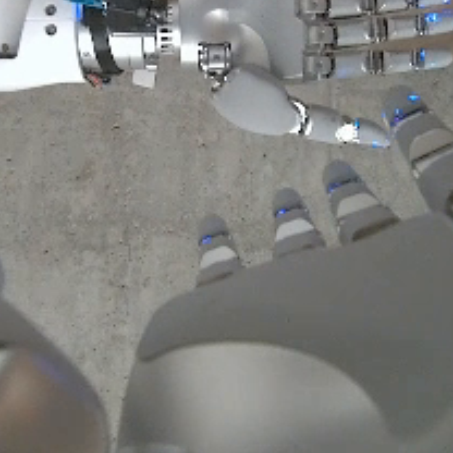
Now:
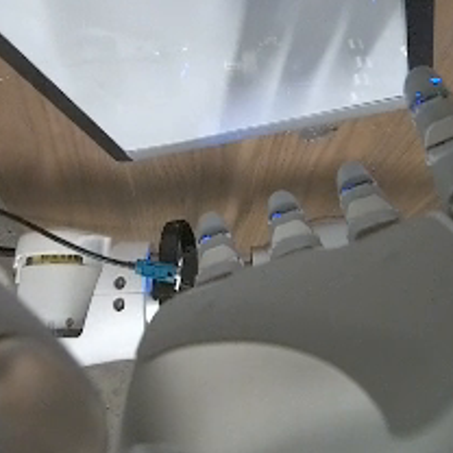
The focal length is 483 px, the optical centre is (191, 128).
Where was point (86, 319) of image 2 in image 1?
[19, 43]
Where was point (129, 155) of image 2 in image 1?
out of view
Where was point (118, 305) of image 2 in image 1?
[50, 31]
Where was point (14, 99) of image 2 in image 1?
out of view
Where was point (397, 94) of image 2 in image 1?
out of view
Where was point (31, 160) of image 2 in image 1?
out of view
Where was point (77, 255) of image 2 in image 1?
out of view
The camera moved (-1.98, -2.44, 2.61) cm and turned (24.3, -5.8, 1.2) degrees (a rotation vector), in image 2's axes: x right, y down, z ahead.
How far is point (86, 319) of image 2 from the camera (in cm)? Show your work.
Same point in image 1: (19, 43)
Lens distortion: small, but non-square pixels can throw off triangulation
Depth ~ 36.0 cm
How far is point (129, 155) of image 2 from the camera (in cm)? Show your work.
Same point in image 1: out of view, so can't triangulate
Depth ~ 34.9 cm
